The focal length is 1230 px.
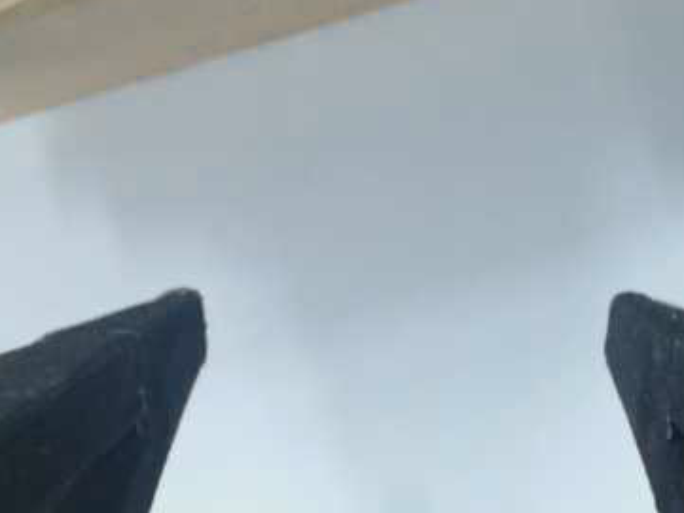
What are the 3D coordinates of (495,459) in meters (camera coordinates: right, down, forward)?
(0.032, 0.042, 0.252)

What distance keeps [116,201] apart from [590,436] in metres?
0.107

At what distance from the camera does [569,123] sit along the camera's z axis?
0.249m

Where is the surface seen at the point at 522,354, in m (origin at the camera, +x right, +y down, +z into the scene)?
(0.037, 0.020, 0.251)

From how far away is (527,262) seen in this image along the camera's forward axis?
250 mm

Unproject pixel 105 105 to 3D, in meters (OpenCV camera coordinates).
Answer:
(-0.046, -0.029, 0.241)

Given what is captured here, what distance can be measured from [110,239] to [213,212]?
0.020m

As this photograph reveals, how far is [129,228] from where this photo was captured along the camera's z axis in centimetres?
24.3

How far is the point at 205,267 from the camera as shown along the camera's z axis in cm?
24.5

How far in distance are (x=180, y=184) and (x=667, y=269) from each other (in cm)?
10.1

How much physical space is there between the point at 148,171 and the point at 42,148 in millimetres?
21

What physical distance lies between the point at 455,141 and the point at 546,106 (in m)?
0.020

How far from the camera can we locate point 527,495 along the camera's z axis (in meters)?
0.253

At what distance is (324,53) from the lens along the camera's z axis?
0.244 m

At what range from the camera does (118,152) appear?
24.2 cm

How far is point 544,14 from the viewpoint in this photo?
247 millimetres

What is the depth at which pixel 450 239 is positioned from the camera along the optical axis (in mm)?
249

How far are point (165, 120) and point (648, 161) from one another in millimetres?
98
